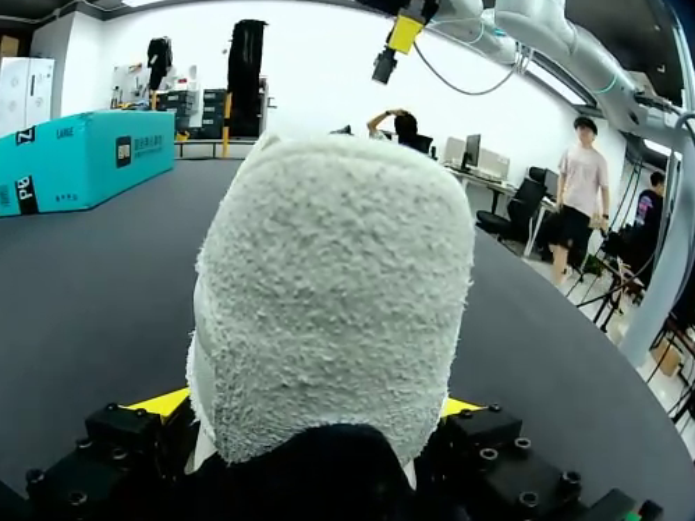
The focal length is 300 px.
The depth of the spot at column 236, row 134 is 2.3 m.
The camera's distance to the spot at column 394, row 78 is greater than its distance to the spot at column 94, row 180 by 2.5 m.
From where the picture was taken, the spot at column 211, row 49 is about 2.3 m away.
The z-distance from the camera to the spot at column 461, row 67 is 2.9 m.
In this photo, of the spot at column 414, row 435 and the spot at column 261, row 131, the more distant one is the spot at column 261, row 131.
